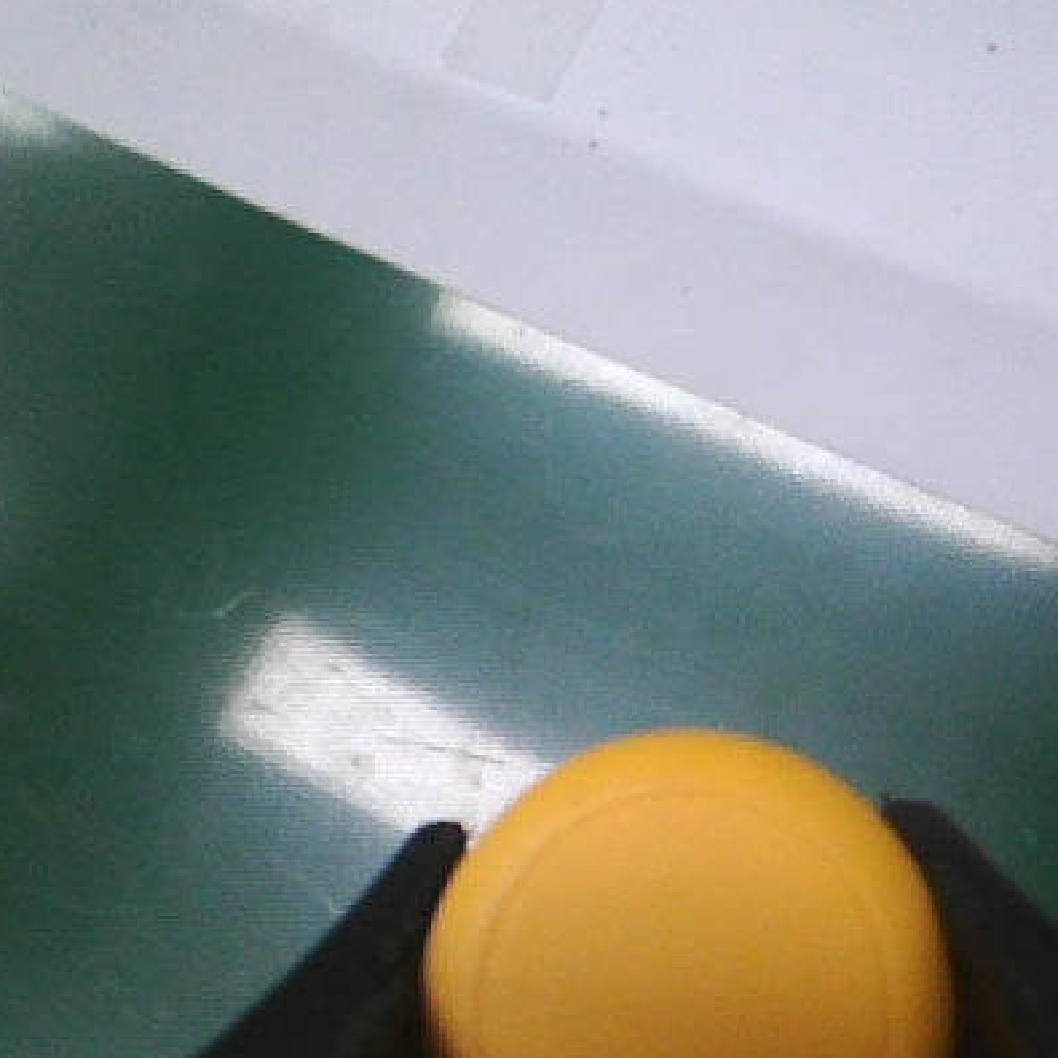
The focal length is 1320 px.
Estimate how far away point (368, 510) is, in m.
0.21
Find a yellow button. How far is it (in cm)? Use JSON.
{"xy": [687, 981], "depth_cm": 9.0}
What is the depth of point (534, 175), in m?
0.31
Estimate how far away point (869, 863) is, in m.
0.10
